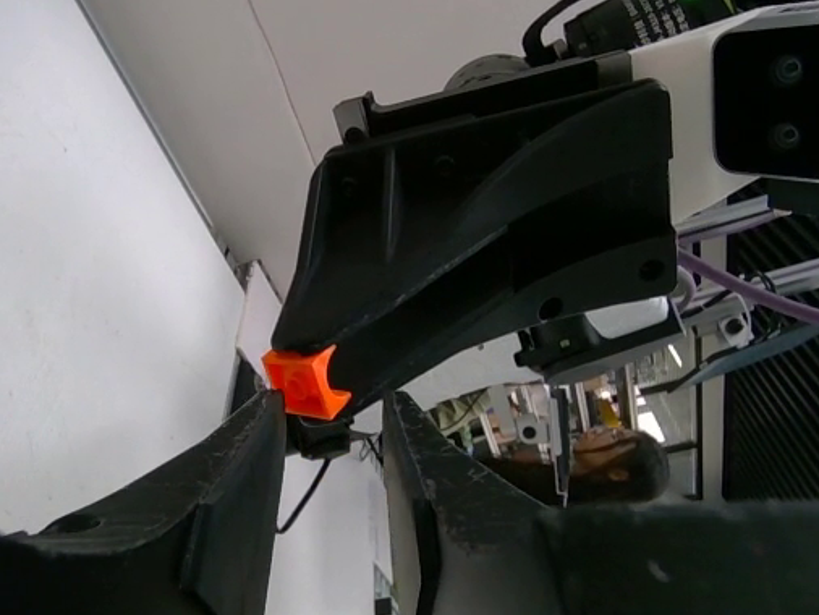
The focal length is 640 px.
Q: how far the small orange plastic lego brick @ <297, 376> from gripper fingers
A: About 1.0 cm straight-line.
